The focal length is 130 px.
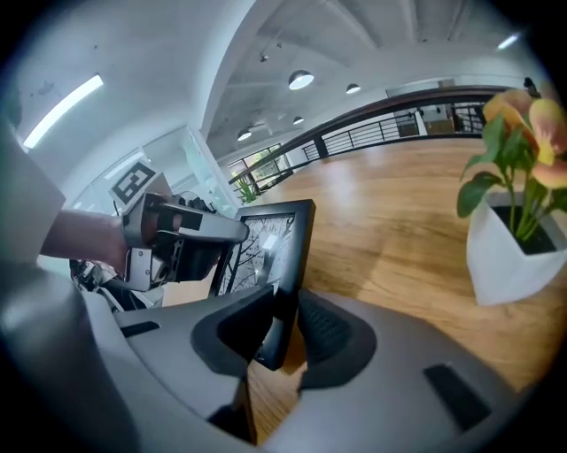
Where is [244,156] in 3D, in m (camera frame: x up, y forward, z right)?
(2.504, 4.580, -1.539)

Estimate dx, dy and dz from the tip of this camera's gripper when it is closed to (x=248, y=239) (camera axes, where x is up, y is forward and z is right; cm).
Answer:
(3.5, 3.9, -3.4)

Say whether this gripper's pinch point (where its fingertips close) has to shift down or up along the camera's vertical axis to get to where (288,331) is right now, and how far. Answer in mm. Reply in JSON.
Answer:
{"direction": "down", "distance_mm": 40}

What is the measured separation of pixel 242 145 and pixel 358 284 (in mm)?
5381

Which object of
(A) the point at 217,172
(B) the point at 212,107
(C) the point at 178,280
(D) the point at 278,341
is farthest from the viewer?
(A) the point at 217,172

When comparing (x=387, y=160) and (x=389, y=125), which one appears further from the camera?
(x=389, y=125)

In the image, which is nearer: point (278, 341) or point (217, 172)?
point (278, 341)

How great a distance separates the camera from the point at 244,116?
3683mm

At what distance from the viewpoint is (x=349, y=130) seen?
14.077 ft

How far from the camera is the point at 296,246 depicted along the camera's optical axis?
0.385 feet

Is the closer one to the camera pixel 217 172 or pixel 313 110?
pixel 217 172

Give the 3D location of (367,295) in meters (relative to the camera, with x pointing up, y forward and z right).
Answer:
(-0.066, 0.102, 0.075)

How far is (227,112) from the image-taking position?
318.1cm

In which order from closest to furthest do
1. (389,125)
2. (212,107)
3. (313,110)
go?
(212,107) → (389,125) → (313,110)

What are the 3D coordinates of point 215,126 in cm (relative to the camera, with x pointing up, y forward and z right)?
(298.9, 334.8, -215.8)

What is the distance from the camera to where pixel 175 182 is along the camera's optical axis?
119.00 inches

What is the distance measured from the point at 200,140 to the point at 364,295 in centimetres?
287.1

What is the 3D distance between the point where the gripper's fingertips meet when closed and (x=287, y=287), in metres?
0.009

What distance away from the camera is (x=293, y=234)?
12.2 centimetres

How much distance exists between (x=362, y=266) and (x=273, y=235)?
0.332ft

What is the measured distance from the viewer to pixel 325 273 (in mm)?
143

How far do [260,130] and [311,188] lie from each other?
526.4 cm

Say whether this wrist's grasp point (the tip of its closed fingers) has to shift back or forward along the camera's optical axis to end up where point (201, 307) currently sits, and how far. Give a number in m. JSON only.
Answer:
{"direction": "back", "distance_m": 0.044}

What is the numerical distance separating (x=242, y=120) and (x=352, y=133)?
13.546ft

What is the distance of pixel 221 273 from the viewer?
14.1 cm

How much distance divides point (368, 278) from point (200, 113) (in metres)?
2.775

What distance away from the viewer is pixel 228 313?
6.2 cm
